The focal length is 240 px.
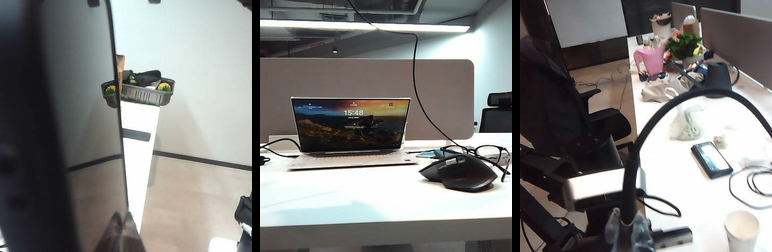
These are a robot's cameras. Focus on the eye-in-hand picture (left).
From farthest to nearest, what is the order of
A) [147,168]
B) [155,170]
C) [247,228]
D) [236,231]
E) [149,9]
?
[155,170], [149,9], [236,231], [147,168], [247,228]

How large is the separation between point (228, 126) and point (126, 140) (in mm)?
1528

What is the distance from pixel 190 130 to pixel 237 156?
53.6 cm

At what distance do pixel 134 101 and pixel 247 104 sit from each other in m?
1.14

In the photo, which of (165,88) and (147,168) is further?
(165,88)

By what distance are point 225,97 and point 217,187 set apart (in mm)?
790

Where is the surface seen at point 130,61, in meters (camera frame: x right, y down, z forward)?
(0.040, -0.569, 2.092)

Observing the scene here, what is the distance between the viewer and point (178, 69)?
80.63 inches

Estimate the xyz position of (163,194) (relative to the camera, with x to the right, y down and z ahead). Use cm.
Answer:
(29.3, 54.6, 187.3)

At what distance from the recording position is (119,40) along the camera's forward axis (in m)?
2.03

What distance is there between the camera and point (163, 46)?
198.8 centimetres

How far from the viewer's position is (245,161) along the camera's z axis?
229.9 cm

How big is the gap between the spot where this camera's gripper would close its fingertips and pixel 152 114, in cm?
129.6

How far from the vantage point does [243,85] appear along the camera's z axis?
200.3cm

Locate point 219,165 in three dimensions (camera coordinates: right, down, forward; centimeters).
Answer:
(95.3, 40.3, 238.9)

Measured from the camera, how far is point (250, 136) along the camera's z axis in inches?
86.11

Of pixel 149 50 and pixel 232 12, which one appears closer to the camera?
pixel 232 12

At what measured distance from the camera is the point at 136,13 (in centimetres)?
191.9

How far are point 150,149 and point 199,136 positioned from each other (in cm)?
147.7

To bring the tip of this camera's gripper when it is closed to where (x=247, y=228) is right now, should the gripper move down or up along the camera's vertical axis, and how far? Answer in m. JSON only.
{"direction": "down", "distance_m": 0.148}

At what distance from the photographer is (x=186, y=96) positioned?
2142mm

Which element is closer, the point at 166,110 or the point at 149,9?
the point at 149,9

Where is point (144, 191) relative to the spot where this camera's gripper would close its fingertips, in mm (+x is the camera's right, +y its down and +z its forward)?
(57, 149, 586)

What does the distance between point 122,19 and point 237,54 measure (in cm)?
97.8

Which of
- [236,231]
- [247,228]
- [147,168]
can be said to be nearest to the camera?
[247,228]

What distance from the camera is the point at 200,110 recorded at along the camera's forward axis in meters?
2.17
